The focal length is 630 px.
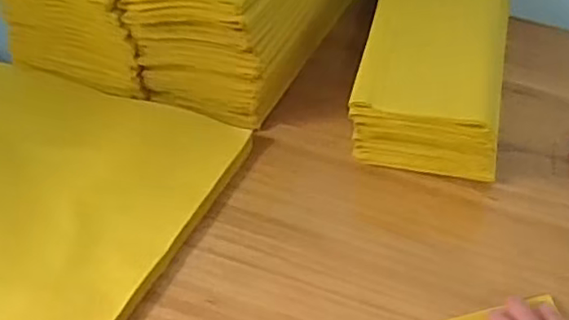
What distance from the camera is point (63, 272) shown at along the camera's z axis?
0.512m

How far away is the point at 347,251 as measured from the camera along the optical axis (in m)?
0.521

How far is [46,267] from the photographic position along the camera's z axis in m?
0.516

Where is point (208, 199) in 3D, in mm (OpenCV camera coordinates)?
(-63, 35, 569)

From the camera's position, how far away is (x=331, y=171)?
0.585 metres

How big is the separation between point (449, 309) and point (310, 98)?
0.283 meters

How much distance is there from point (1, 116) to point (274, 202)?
0.880 ft

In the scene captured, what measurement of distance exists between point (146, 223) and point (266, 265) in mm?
108

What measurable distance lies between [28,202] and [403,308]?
0.319 metres

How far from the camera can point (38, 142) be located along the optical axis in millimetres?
619

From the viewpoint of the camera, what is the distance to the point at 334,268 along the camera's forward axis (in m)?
0.509

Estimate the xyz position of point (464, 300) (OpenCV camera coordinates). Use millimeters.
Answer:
(141, 110, 474)

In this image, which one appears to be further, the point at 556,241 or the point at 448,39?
the point at 448,39

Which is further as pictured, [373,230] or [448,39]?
[448,39]

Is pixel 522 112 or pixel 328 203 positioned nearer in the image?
pixel 328 203

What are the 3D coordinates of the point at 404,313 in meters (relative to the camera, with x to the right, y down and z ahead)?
(0.093, 0.119, 0.473)

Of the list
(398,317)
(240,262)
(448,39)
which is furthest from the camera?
(448,39)

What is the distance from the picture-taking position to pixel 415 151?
1.808 ft

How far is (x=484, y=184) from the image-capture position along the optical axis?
560 millimetres

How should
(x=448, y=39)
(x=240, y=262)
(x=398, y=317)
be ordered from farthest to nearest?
1. (x=448, y=39)
2. (x=240, y=262)
3. (x=398, y=317)

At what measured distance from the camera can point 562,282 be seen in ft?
1.546

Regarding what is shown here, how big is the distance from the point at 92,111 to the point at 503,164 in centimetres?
39.2

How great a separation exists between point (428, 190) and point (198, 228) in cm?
20.4
